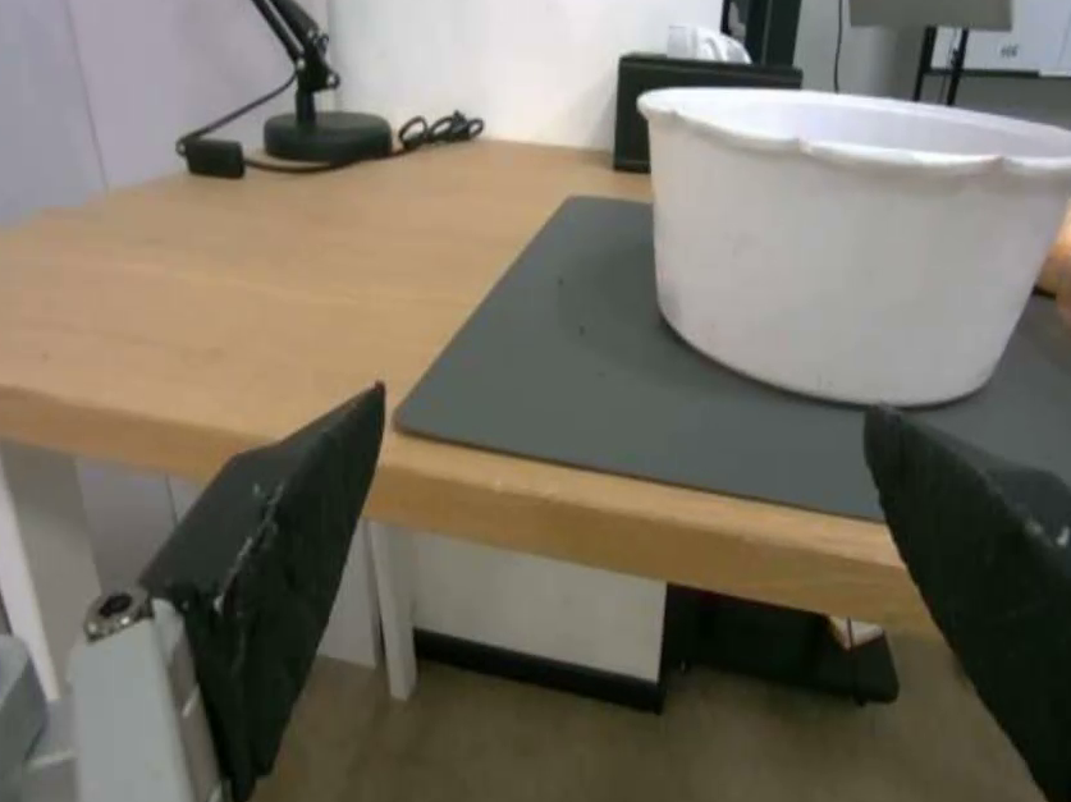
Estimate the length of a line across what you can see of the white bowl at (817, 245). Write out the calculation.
Physical span ≈ 18.0 cm
Edges: (655, 229), (1040, 268)
Span in pixels = √((1040 - 655)² + (268 - 229)²) = 387 px
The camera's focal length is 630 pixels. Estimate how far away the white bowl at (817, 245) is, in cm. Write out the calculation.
Distance = focal length · physical span / span in pixels = 630 · 18.0 / 387 = 29.3 cm
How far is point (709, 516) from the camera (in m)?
0.253
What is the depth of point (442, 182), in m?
0.649
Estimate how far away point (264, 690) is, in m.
0.086
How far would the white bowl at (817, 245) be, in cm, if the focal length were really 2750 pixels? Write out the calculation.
Distance = focal length · physical span / span in pixels = 2750 · 18.0 / 387 = 127.9 cm
